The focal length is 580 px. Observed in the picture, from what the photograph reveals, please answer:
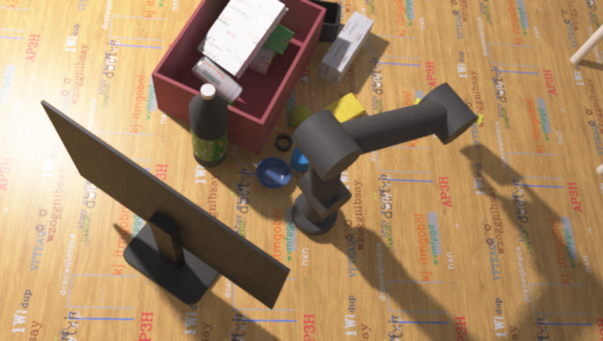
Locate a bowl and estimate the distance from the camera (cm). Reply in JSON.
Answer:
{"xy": [273, 172], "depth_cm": 151.5}

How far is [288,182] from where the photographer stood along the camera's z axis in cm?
151.3

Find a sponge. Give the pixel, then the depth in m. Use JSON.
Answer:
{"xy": [346, 108], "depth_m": 1.600}

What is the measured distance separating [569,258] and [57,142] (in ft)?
4.513

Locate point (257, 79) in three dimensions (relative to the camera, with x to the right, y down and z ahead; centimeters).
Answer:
(-12.4, -25.8, 162.7)

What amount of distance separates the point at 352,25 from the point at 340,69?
0.525 ft

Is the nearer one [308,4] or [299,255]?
[299,255]

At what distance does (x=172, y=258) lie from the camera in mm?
1310

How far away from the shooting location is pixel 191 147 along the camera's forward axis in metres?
1.519

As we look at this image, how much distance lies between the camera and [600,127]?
5.636 feet

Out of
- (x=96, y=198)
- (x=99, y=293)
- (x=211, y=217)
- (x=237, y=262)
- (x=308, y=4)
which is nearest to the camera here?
(x=211, y=217)

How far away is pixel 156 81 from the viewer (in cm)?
141.9

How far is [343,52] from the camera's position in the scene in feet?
5.311

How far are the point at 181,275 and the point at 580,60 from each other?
1363mm

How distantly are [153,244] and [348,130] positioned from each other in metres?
0.620

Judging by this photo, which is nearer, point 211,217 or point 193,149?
point 211,217

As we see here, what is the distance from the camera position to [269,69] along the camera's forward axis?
62.47 inches

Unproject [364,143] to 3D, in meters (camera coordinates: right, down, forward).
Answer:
(0.115, -0.049, 1.052)

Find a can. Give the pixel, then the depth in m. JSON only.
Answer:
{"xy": [217, 79], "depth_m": 1.482}

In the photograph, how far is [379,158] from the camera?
157.8cm
